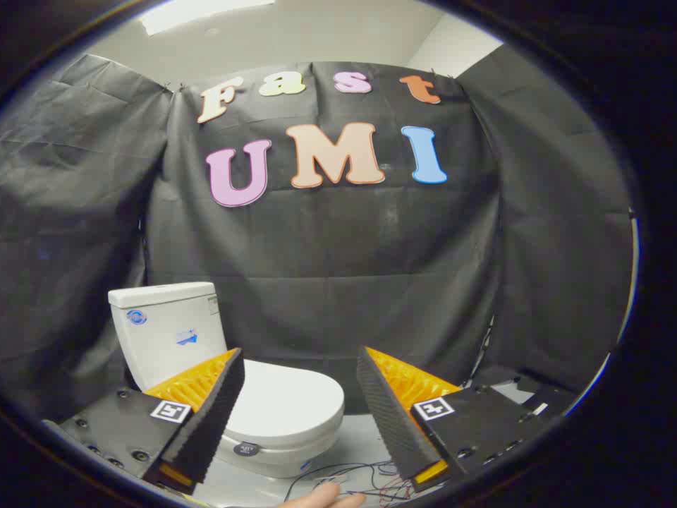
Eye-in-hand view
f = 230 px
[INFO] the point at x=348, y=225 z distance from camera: 81.9 cm
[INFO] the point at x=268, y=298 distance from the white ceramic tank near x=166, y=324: 41.1 cm
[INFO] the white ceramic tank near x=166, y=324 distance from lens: 43.8 cm
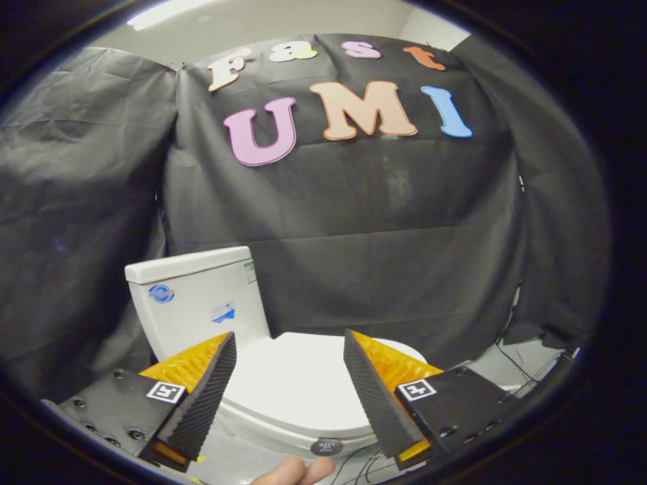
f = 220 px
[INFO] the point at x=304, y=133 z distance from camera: 69.7 cm
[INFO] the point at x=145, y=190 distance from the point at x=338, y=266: 83.4 cm
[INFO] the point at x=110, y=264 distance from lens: 45.3 cm
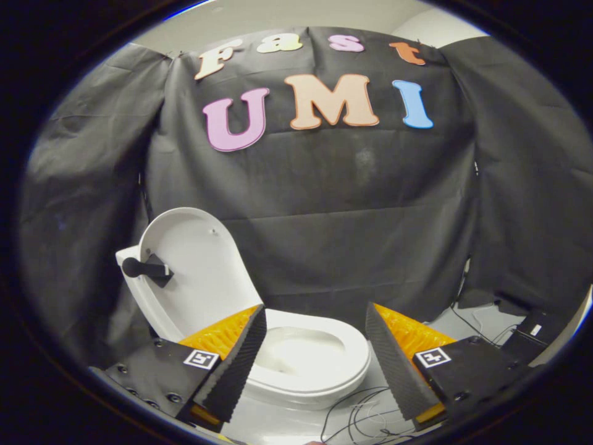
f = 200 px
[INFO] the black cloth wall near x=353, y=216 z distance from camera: 74.7 cm
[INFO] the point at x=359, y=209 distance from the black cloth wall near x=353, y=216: 3.8 cm
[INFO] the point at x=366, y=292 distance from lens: 74.7 cm
